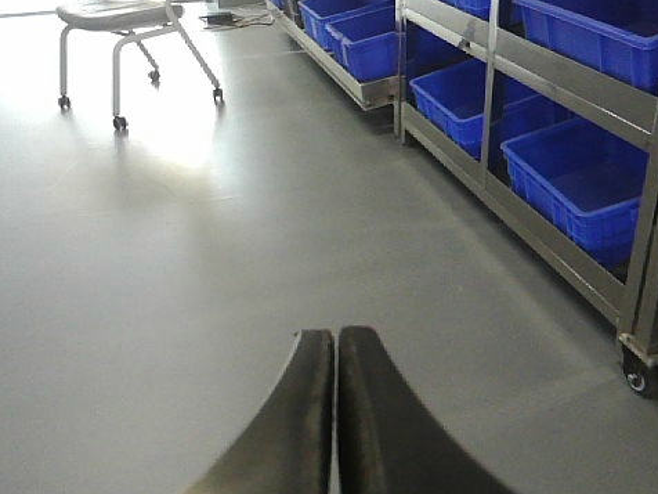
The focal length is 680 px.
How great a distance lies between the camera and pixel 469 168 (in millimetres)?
2042

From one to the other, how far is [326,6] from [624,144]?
1.821 metres

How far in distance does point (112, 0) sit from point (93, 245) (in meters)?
1.538

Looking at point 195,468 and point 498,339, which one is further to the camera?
point 498,339

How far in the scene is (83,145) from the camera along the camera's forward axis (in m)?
2.723

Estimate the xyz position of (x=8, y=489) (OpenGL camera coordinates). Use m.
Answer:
(-0.585, -0.442, -1.294)

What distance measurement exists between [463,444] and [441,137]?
3.765ft

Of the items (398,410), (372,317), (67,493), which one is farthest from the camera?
(372,317)

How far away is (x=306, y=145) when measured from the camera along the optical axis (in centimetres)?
263.1

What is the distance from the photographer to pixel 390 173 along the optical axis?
2.375m

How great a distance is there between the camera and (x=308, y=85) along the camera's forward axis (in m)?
3.272

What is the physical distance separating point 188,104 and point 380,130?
37.29 inches

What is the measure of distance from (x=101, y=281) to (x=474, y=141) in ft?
3.728

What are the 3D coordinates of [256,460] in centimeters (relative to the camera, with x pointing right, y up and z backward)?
(-0.8, -2.4, -7.8)

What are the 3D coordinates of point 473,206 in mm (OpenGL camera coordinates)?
(451, 126, -2135)

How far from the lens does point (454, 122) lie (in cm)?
205.3

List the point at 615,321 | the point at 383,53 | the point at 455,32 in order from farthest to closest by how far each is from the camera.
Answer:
the point at 383,53 > the point at 455,32 > the point at 615,321

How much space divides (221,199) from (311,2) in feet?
4.475

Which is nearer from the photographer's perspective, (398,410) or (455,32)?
(398,410)

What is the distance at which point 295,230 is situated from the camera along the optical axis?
2.072 meters

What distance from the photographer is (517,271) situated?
181.5 centimetres

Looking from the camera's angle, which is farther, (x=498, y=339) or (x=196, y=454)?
(x=498, y=339)

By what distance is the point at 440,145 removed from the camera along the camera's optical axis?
2.230 metres
